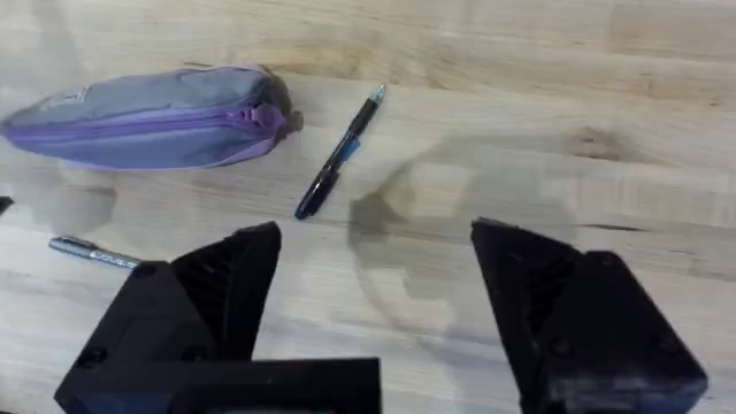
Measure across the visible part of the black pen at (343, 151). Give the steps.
True size ≈ 14.2 cm
Edge pixels: (301, 219), (384, 86)
Apparent size = √((384 − 301)² + (219 − 86)²) = 157 px
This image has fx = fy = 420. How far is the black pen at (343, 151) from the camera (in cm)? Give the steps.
Distance from the camera = focal length × true size / apparent size = 420 × 14.2 / 157 = 38.0 cm
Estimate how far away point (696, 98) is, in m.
0.355
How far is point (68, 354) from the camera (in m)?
0.430
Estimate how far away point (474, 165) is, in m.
0.377
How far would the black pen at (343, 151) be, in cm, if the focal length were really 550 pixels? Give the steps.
Distance from the camera = focal length × true size / apparent size = 550 × 14.2 / 157 = 49.7 cm
